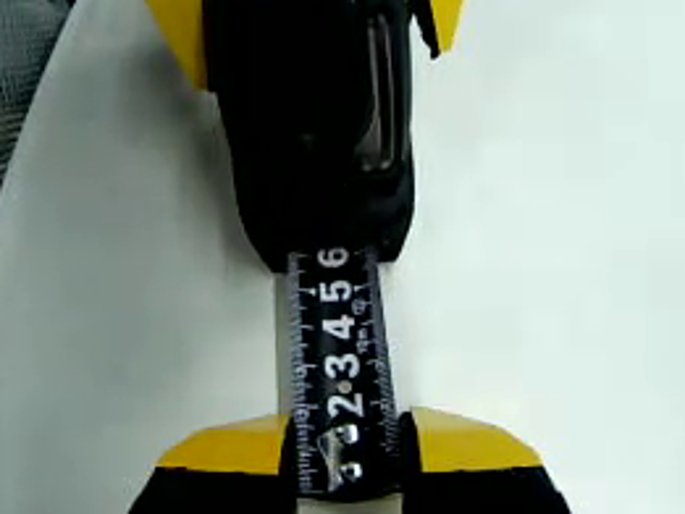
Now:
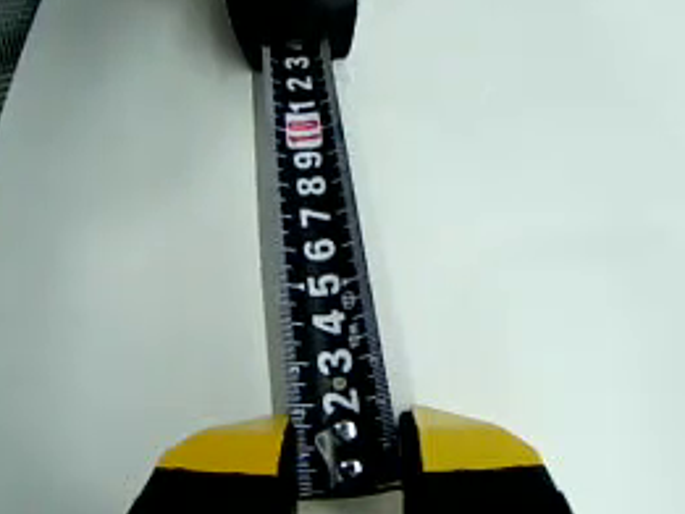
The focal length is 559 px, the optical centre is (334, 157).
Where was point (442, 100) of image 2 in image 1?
[513, 328]
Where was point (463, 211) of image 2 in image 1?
hidden
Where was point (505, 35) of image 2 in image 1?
[592, 223]
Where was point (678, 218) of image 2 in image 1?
out of view
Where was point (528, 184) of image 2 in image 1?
[608, 446]
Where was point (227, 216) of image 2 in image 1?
hidden
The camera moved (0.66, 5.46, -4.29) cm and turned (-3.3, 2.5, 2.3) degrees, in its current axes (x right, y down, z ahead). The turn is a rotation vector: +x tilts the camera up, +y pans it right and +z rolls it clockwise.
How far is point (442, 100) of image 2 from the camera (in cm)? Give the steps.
In image 1: (513, 328)
Lens distortion: too large to triangulate
Estimated depth: about 18.5 cm
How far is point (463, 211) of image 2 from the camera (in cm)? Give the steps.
In image 1: hidden, so can't triangulate
Estimated depth: about 15.9 cm
